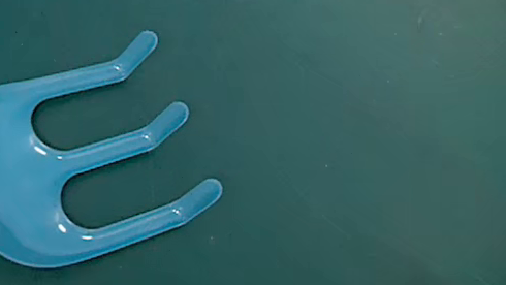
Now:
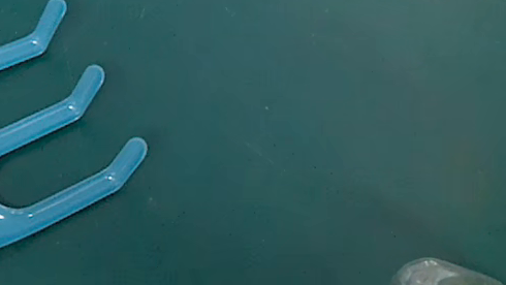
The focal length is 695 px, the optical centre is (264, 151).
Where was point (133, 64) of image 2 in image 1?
[204, 104]
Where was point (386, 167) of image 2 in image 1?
[430, 240]
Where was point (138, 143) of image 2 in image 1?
[214, 183]
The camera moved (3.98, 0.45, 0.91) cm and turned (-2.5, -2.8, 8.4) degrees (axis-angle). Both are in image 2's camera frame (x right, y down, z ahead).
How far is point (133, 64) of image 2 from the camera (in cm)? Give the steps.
In image 1: (204, 104)
Lens distortion: small, but non-square pixels can throw off triangulation
Estimated depth ≈ 28.5 cm
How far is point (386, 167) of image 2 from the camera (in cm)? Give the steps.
In image 1: (430, 240)
Lens distortion: small, but non-square pixels can throw off triangulation
Estimated depth ≈ 29.2 cm
